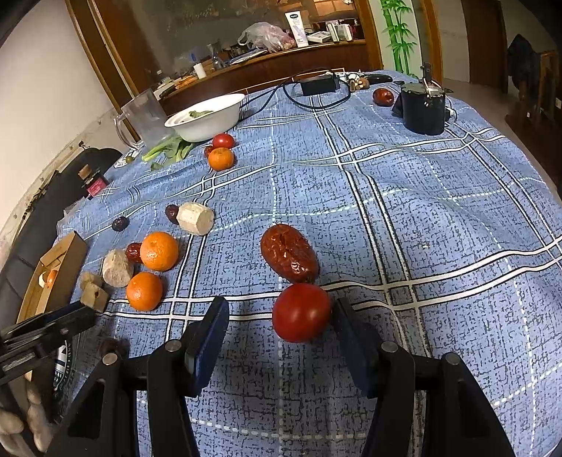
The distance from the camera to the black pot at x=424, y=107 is 7.6 in.
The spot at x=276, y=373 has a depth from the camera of 4.2 in.
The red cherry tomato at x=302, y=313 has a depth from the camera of 4.0 in.
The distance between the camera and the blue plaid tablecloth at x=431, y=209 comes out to 5.3 in.
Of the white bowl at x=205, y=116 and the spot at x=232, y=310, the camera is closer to the spot at x=232, y=310.
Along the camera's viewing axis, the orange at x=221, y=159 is 10.3 in out.
